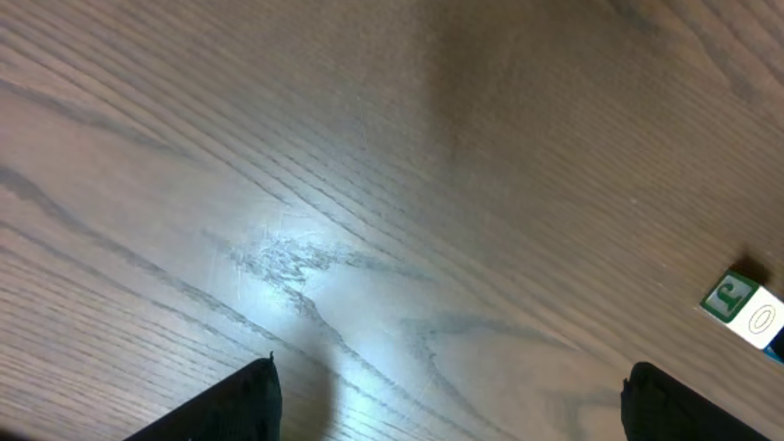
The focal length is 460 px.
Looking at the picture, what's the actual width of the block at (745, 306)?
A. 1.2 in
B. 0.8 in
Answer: A.
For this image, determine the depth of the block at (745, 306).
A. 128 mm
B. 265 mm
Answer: B.
